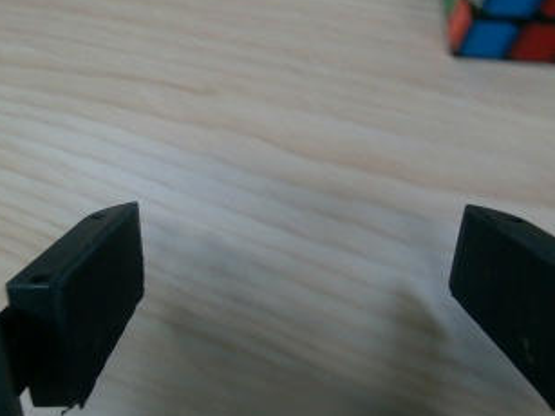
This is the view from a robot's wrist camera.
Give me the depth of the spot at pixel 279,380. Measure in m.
Around 0.101 meters
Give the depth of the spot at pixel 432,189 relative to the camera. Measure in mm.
Around 129 millimeters
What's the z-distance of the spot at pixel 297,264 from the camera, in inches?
Around 4.6 inches
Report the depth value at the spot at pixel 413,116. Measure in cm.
Around 14.3 centimeters
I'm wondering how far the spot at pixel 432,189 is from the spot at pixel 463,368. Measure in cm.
Around 5.4 centimeters
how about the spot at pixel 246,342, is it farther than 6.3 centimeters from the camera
Yes
